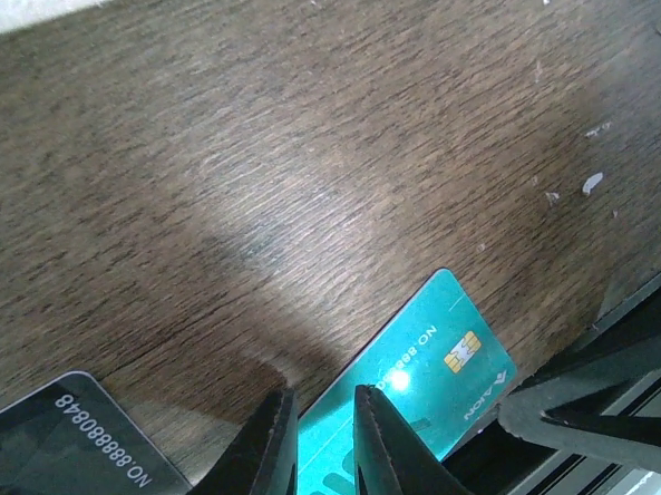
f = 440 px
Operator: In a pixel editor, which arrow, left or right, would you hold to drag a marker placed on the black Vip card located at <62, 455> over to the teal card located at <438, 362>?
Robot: Right.
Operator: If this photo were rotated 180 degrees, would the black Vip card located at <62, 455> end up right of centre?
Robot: Yes.
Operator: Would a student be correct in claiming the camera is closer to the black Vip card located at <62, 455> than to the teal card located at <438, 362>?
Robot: Yes.
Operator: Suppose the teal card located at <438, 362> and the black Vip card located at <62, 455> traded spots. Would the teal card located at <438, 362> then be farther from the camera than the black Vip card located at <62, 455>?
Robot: No.
